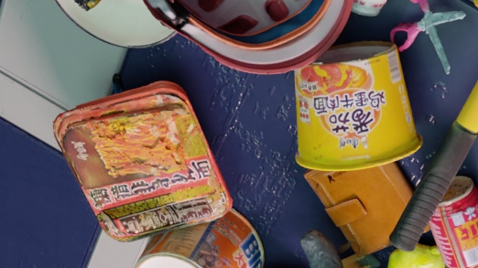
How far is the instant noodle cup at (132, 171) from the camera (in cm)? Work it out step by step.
Edges: (112, 94), (171, 229)
Actual size ≈ 17.4 cm
Apparent size = √((171 - 112)² + (229 - 94)²) = 147 px
Focal length ≈ 840 px
Distance from the camera = focal length · actual size / apparent size = 840 · 17.4 / 147 = 99.4 cm
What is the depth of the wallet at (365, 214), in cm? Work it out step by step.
Edges: (310, 185), (411, 185)
Actual size ≈ 12.0 cm
Apparent size = 411 - 310 = 101 px
Distance from the camera = focal length · actual size / apparent size = 840 · 12.0 / 101 = 99.8 cm
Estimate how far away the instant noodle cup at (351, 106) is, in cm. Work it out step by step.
Edges: (359, 41), (359, 169)
Actual size ≈ 13.5 cm
Apparent size = 169 - 41 = 128 px
Distance from the camera = focal length · actual size / apparent size = 840 · 13.5 / 128 = 88.6 cm
